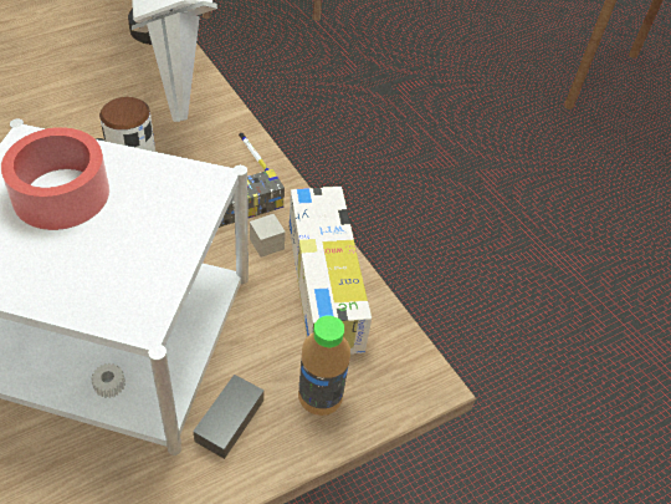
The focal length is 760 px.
Input: in the picture how much farther away the cube at <267, 235> is than the gear at <108, 386>
A rough figure will do. Tell me briefly.
Output: I'd say 6 in.
Input: What's the distance between the spot at <193, 431> and the gear at <108, 386>? A rough figure will do. Tell me briefly.
Output: 4 in or so.
Input: depth of the box at <328, 263>
A rough figure will do. Tell me briefly.
Output: Looks like 35 in.
Input: Which is closer to where the photo was taken from, the spot at <477, 279> or the bottle at <323, 367>? Tell me briefly.
Output: It looks like the bottle at <323, 367> is nearer.
